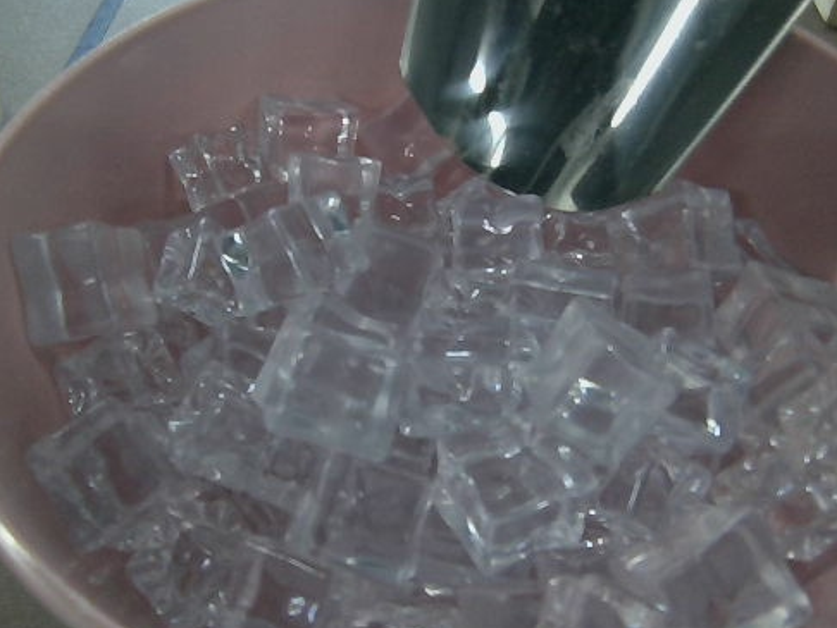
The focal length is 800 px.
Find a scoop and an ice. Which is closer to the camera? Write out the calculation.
Scoop: pixel (581, 42), depth ≈ 15.3 cm
Ice: pixel (83, 274), depth ≈ 18.1 cm
Compare the depths: 15.3 < 18.1
Closer to the camera: scoop
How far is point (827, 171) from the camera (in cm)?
19.4
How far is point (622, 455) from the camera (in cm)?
16.2
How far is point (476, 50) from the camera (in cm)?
16.5
